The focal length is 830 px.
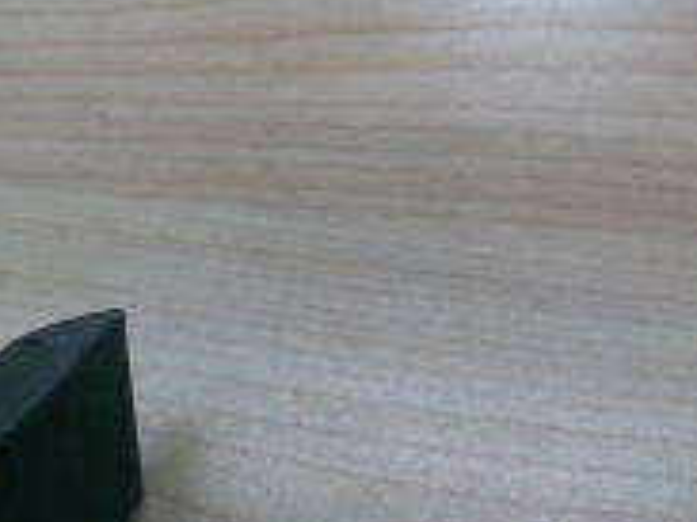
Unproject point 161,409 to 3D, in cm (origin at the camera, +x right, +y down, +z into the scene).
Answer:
(-2.4, 1.9, 10.9)

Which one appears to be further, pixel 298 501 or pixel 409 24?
pixel 409 24

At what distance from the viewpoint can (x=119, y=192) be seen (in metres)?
0.127

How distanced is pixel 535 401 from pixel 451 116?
0.049 metres

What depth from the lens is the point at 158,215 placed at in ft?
0.409

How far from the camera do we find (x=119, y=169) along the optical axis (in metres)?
0.130

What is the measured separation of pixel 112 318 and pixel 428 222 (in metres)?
0.051

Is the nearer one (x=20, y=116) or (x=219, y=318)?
(x=219, y=318)

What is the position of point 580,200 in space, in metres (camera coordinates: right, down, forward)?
(0.035, -0.009, 0.122)

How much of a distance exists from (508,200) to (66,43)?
0.079 meters

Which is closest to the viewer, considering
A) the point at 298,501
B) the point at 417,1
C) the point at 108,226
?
the point at 298,501

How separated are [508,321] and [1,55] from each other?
9.5 centimetres

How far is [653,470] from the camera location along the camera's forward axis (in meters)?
0.100

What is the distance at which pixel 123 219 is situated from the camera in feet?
0.409

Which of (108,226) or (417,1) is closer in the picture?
(108,226)

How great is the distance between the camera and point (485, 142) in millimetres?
129

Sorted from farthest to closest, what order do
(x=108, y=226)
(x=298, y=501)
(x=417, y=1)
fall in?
(x=417, y=1) → (x=108, y=226) → (x=298, y=501)

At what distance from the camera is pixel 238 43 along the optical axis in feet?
0.467

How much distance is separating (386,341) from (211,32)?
2.57 inches

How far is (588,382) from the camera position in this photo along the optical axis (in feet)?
0.350

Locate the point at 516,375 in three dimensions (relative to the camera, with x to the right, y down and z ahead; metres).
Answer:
(0.022, 0.015, 0.108)

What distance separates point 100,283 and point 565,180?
6.9 centimetres

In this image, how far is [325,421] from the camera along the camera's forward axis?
0.106m
